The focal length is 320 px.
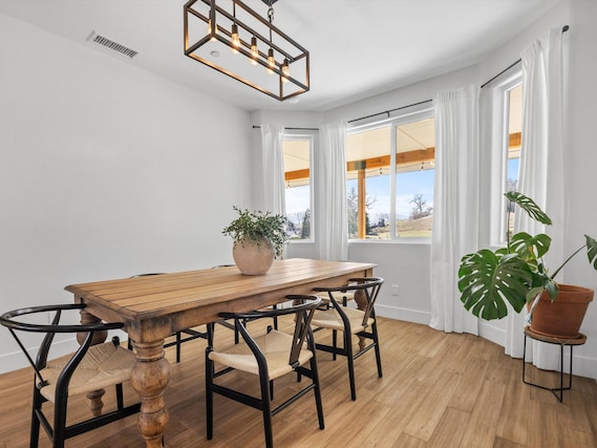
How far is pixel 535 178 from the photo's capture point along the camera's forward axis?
2549 mm

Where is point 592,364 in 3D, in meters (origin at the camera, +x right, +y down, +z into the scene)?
(2.11, 1.01, 2.36)

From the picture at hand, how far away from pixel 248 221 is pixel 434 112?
2.59 meters

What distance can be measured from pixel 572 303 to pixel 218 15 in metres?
3.24

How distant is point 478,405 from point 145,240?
126 inches

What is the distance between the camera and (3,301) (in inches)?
94.7

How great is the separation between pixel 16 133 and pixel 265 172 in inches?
104

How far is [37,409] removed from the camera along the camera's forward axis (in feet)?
4.52

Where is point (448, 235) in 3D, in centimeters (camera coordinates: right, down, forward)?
(158, 12, 339)

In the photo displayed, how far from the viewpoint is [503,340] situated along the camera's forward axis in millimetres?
2974

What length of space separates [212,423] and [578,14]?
12.0 ft

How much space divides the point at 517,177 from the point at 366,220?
1.78 metres

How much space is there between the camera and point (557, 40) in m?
2.42

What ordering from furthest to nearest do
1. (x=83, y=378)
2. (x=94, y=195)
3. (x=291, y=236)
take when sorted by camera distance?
1. (x=291, y=236)
2. (x=94, y=195)
3. (x=83, y=378)

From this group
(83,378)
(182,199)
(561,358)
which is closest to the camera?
(83,378)

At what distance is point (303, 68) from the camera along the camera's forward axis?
3.45 metres

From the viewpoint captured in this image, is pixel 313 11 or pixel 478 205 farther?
pixel 478 205

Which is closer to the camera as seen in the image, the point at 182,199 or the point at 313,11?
the point at 313,11

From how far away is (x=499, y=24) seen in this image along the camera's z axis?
2700 mm

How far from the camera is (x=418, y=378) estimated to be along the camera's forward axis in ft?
7.77

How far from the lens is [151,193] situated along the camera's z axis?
11.1 ft

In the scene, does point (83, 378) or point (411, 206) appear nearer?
point (83, 378)

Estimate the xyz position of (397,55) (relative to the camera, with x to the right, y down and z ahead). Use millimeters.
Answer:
(971, -1675, 3166)
